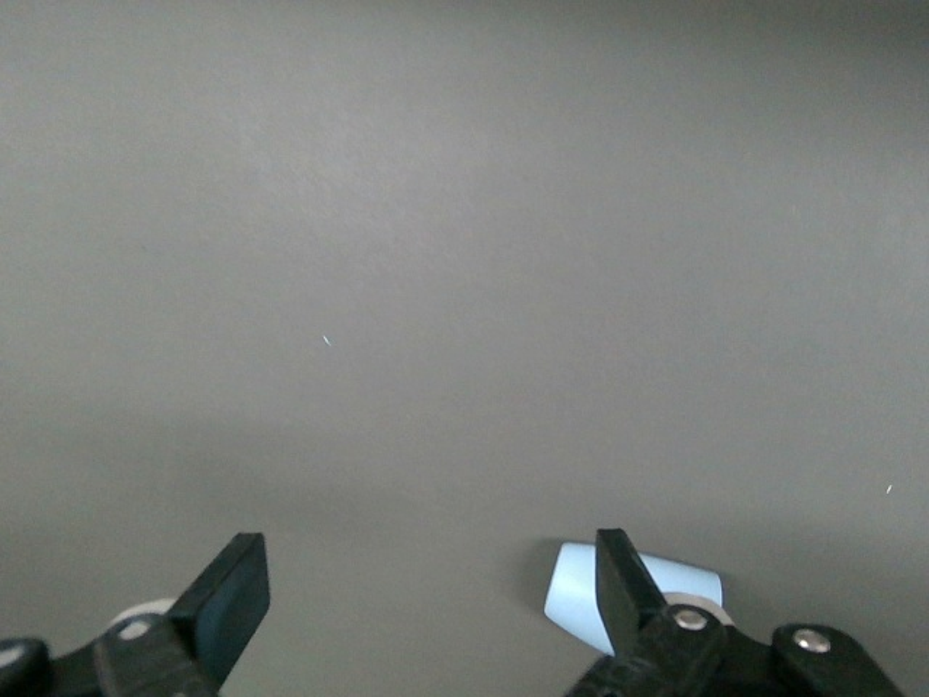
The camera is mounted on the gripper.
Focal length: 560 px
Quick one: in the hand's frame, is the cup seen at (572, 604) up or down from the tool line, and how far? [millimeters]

down by 122

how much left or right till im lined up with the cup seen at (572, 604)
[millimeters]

right by 79

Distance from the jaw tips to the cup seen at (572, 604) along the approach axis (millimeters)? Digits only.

199

